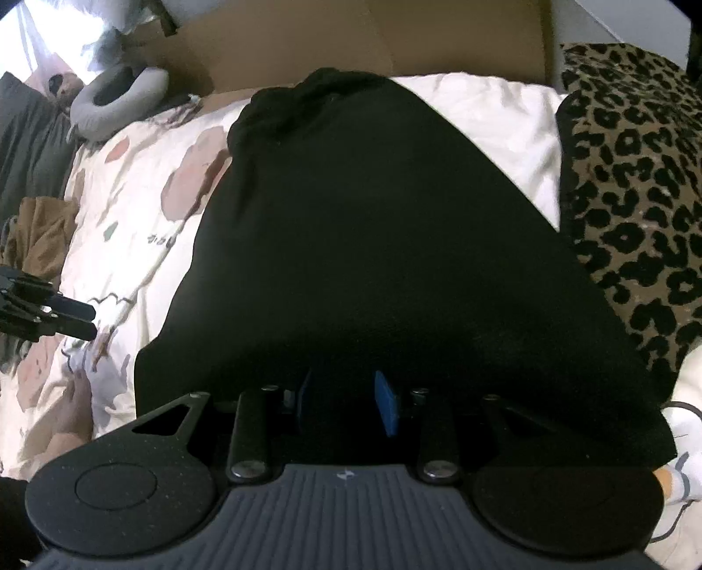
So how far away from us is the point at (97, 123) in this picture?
0.507 m
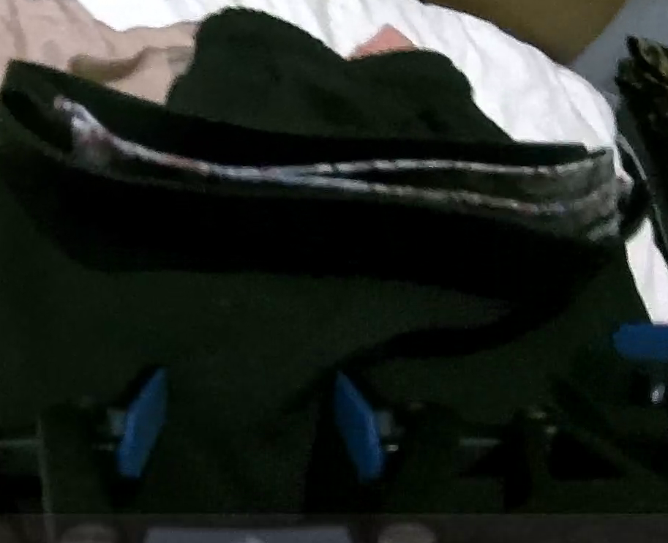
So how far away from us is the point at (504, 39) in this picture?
0.397 m
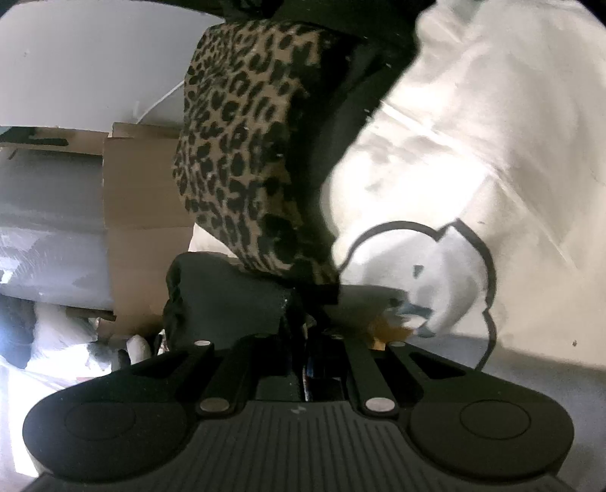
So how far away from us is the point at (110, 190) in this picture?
0.418 m
